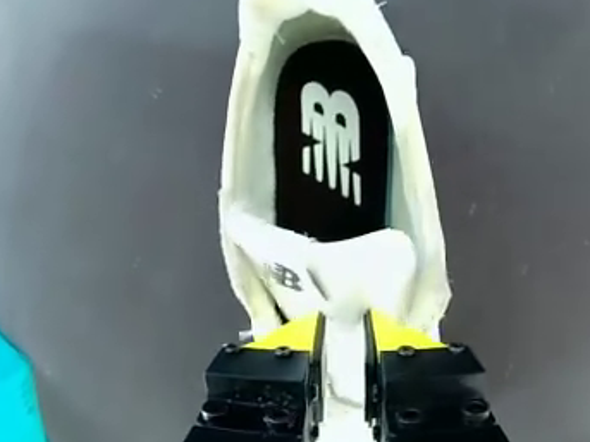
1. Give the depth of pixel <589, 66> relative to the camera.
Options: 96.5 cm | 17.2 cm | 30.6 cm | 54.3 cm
17.2 cm
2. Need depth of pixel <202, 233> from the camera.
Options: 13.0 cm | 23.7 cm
23.7 cm
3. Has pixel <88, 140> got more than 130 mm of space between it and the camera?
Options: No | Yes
Yes
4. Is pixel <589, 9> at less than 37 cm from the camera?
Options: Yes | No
Yes
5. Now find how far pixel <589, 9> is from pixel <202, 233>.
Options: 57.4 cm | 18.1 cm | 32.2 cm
32.2 cm
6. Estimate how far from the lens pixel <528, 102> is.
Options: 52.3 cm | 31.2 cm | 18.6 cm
18.6 cm
